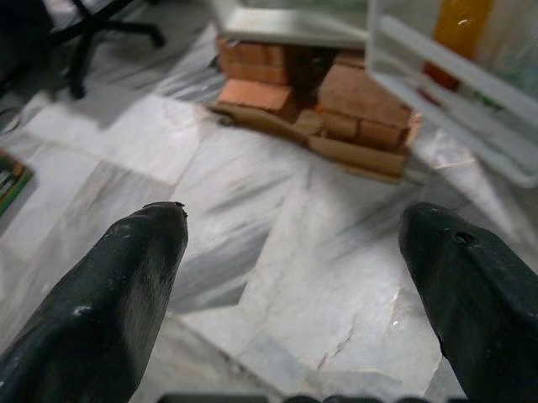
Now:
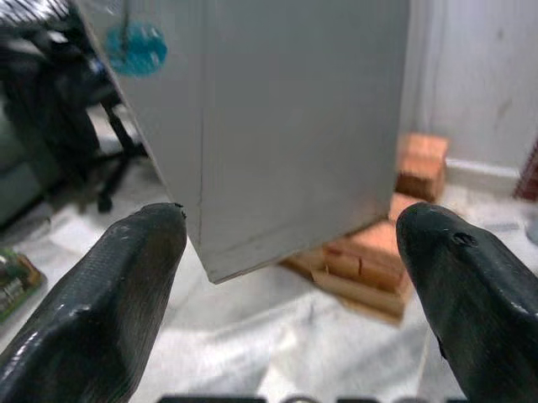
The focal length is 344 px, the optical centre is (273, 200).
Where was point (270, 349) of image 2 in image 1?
[270, 214]
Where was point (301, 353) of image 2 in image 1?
[301, 216]
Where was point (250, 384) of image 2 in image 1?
[254, 246]
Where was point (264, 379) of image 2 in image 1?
[266, 240]
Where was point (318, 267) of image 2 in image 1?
[314, 132]
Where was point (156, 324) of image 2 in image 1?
on the gripper
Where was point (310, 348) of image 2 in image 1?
[309, 210]
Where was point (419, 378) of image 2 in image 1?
hidden
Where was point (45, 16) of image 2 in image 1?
out of view
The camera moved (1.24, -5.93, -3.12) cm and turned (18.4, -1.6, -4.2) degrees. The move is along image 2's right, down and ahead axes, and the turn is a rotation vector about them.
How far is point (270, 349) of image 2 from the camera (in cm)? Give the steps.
Same point in image 1: (270, 214)
Lens distortion: small
Without the rotation = (270, 214) rotated by (-18.4, 1.6, 4.2) degrees = (274, 330)
Shift in y = 330 - 349 = -19 px
Pixels from centre = 330 - 200 = 130 px
Depth = (focal length * move down - pixels from centre * move ahead) / shift = (344 * (-5.93) - 130 * (-3.12)) / (-19) = (-2039.92 - (-405.6)) / (-19) = -1634.32 / (-19) = 86.0 cm
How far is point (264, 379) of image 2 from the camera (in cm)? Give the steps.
Same point in image 1: (266, 240)
Lens distortion: small
Without the rotation = (266, 240) rotated by (-18.4, 1.6, 4.2) degrees = (268, 360)
Shift in y = 360 - 379 = -19 px
Pixels from centre = 360 - 200 = 160 px
Depth = (focal length * move down - pixels from centre * move ahead) / shift = (344 * (-5.93) - 160 * (-3.12)) / (-19) = (-2039.92 - (-499.2)) / (-19) = -1540.72 / (-19) = 81.1 cm
